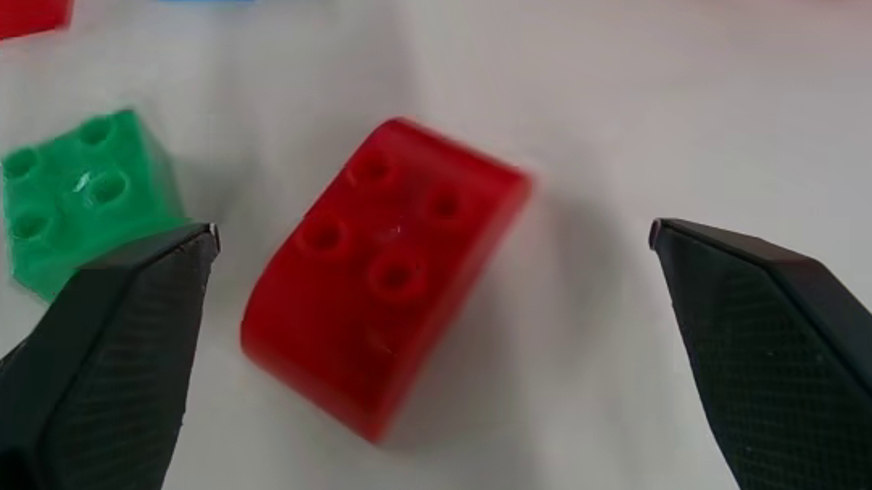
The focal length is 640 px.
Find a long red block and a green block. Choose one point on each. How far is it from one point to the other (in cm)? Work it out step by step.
Long red block: at (360, 292), depth ≈ 11.1 cm
Green block: at (91, 191), depth ≈ 12.9 cm
Difference across the image ≈ 5.9 cm
Depth difference = 12.9 - 11.1 = 1.8 cm
Distance = √(difference across the image² + depth difference²) = √(5.9² + 1.8²) = 6.2 cm
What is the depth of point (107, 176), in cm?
13.1
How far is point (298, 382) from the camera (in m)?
0.111
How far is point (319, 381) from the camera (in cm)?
10.7
